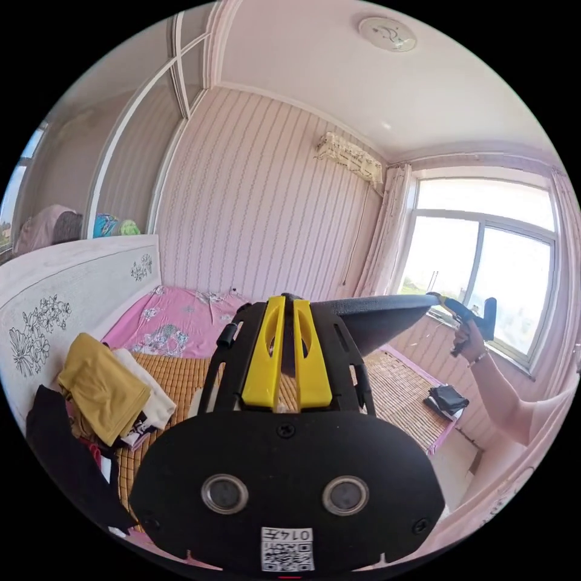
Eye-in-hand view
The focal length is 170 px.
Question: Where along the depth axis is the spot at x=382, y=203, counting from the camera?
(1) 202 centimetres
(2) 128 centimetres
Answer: (1) 202 centimetres

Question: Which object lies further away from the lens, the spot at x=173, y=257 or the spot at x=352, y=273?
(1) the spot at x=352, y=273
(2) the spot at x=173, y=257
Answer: (1) the spot at x=352, y=273

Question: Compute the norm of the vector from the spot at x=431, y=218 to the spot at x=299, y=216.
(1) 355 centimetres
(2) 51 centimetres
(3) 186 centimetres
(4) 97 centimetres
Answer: (3) 186 centimetres

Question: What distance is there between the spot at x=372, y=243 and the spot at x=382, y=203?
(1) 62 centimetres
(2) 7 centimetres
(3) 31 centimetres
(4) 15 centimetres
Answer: (1) 62 centimetres

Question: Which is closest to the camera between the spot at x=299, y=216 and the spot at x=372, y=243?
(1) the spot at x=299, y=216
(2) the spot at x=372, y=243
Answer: (1) the spot at x=299, y=216

